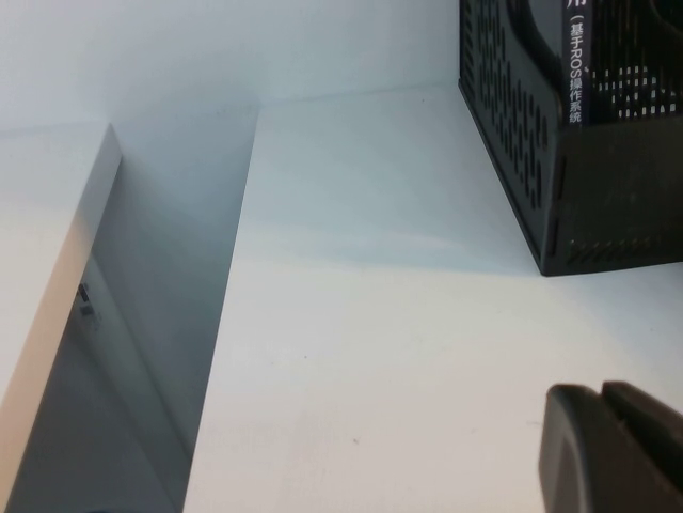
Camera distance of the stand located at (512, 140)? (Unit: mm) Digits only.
424
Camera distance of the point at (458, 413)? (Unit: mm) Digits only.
311
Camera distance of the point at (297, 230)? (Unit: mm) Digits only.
442
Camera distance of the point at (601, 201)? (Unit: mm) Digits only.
361
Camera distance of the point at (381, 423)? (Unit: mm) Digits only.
311
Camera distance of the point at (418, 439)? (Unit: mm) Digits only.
302
